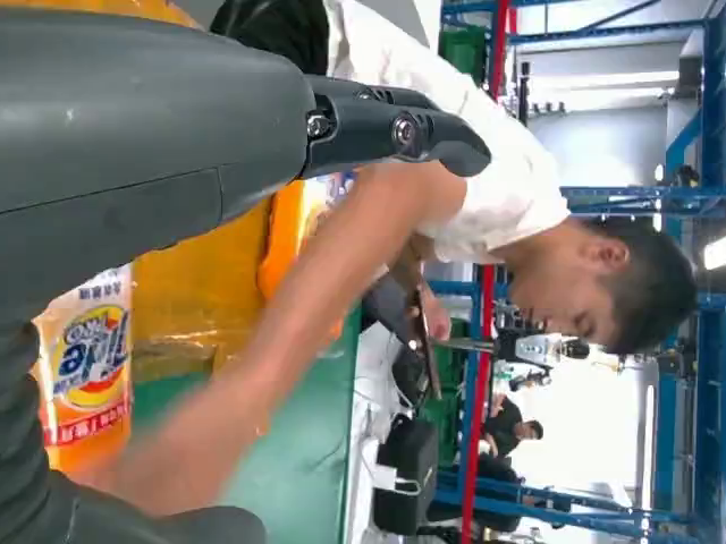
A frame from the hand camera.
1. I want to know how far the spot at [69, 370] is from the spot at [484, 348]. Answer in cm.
244.0
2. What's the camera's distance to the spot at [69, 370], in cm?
28.2
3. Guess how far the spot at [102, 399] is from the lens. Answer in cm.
30.6
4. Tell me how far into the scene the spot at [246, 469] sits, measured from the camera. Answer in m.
0.608
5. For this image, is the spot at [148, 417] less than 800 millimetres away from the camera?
yes
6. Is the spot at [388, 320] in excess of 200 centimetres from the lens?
no
